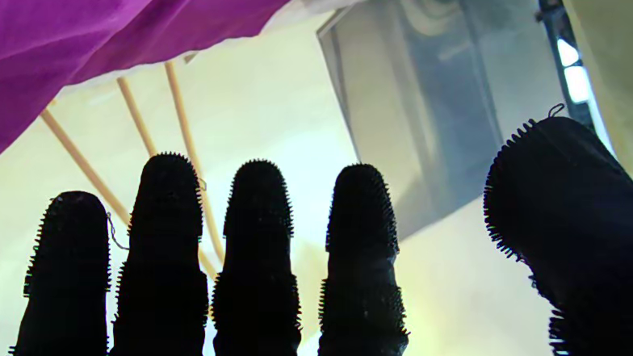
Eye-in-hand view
Which is nearer to us in this shot, the spot at 364,78 or the spot at 237,79?
A: the spot at 364,78 B: the spot at 237,79
B
Tell me the distance between the camera and the spot at 307,93.
A: 16.9 cm B: 26.6 cm C: 42.0 cm D: 66.4 cm
D
Could you estimate how far the spot at 138,18 is from the camera?
A: 31.6 cm B: 18.2 cm
A
quick q: the spot at 433,245 farther from cam than the spot at 320,236?
A: Yes B: No
A
From where this photo was taken, how far away is the spot at 315,87?
A: 112.2 cm B: 67.1 cm
B
Straight-line distance, the spot at 364,78 to the spot at 138,18?
A: 203.3 cm B: 46.1 cm C: 96.8 cm
B
